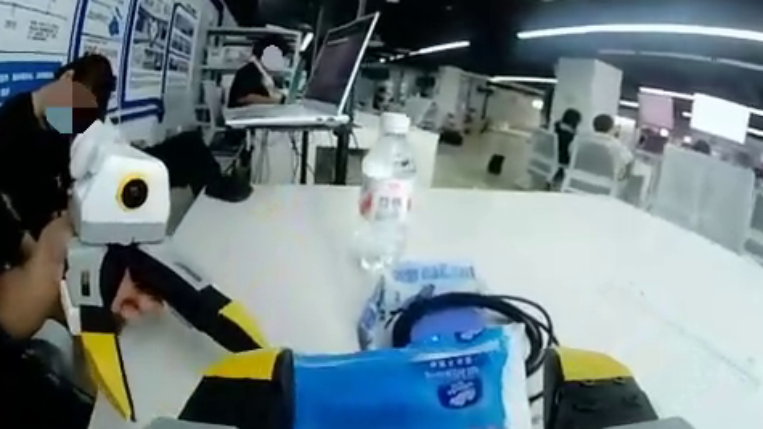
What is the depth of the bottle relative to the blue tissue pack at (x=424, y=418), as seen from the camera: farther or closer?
farther
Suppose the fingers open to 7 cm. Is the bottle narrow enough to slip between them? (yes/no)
yes
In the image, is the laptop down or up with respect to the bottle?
up
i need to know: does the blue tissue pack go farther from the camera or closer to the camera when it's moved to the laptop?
farther
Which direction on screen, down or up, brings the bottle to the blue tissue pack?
down
